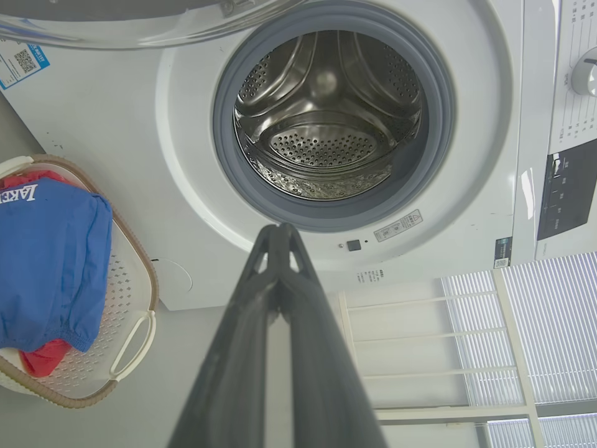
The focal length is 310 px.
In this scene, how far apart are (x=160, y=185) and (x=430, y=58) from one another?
440 mm

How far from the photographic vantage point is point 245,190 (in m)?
0.514

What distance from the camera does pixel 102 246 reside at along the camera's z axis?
0.437 m

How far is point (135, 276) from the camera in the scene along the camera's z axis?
0.518m

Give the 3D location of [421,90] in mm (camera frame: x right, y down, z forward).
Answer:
(164, -180, 409)

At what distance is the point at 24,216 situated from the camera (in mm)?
352

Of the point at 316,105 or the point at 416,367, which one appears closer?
the point at 316,105

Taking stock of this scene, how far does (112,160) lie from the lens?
481 mm

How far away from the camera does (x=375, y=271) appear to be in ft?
1.864

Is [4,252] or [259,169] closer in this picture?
[4,252]

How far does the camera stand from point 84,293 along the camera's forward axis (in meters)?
0.430

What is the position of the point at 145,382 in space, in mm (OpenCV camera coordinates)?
(-331, 342, 641)

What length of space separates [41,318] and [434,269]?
60.2 cm

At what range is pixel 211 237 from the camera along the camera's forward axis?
21.91 inches

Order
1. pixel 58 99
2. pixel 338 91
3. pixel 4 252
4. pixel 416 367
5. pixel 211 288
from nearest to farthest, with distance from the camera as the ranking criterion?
pixel 4 252 < pixel 58 99 < pixel 211 288 < pixel 338 91 < pixel 416 367

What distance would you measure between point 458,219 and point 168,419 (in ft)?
2.405

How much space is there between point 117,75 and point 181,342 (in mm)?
641

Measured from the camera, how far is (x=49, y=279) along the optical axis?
0.377m

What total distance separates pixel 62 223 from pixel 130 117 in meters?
0.179

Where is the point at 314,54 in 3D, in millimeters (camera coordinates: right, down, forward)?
(38, -410, 721)

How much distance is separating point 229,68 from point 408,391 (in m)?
2.007

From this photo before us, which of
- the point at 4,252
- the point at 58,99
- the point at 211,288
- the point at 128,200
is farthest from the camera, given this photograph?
the point at 211,288

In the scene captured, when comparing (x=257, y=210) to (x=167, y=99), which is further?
(x=257, y=210)
